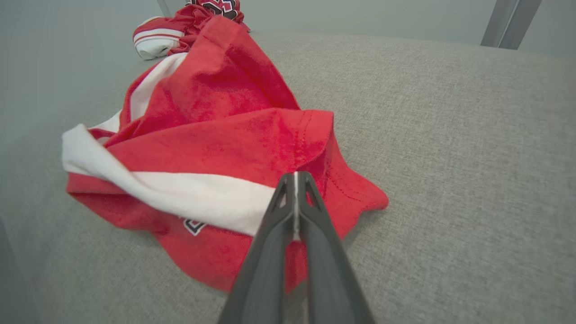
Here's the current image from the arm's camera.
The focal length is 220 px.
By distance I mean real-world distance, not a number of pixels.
**What is the distance between point (531, 70) and point (510, 166), measured point to point? Round it.**
My estimate is 15 centimeters.

**For this image, is the camera closer to point (445, 33) or not, when compared with point (410, 105)? Write 1 for yes and 0 for no.**
0

**From this vantage point, how far off is point (502, 183)? Round it.**
Approximately 13 centimeters.

